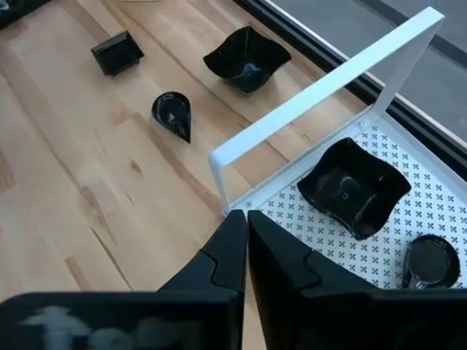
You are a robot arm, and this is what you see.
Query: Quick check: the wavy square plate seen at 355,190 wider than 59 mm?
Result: Yep
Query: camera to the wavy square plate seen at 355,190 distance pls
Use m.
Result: 0.352 m
